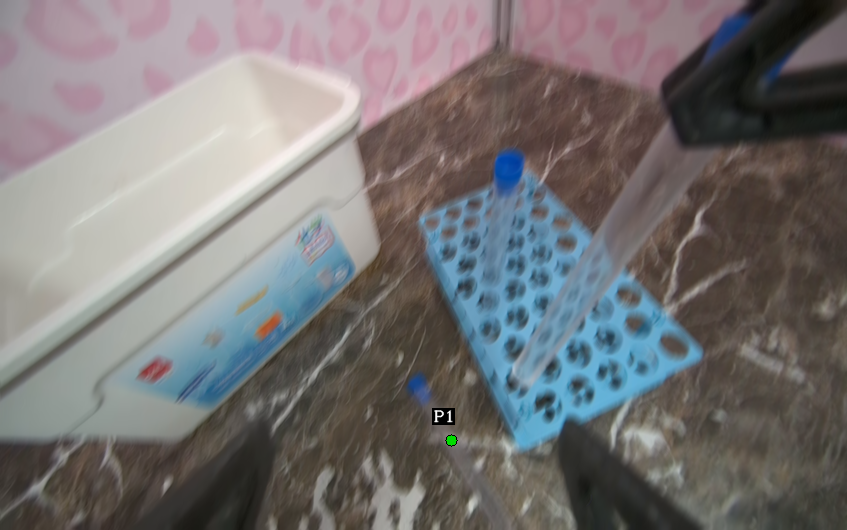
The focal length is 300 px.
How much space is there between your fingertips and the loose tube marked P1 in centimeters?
17.1 centimeters
